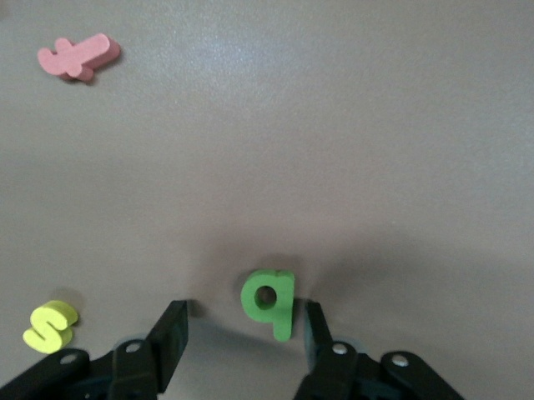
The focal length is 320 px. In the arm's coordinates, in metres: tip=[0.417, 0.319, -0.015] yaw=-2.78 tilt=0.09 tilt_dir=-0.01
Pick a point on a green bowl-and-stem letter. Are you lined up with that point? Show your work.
Green bowl-and-stem letter: pixel (269, 302)
Where the gripper would land: (247, 318)
Error right in the image ~ 0.012 m
Error up in the image ~ 0.012 m
Image right, in the arm's axes = (cos(yaw), sin(yaw)) = (cos(-2.78), sin(-2.78)) = (-0.935, -0.354)
Image up, in the arm's axes = (-sin(yaw), cos(yaw)) = (0.354, -0.935)
Move = error right * image right + error up * image up = 0.012 * (-0.935, -0.354) + 0.012 * (0.354, -0.935) = (-0.007, -0.015) m
New position = tip + move = (0.417, 0.319) + (-0.007, -0.015) = (0.410, 0.304) m
Length of the move = sqrt((-0.007)**2 + (-0.015)**2) = 0.017 m
Lined up (within 0.02 m)? 0.017 < 0.02, so yes
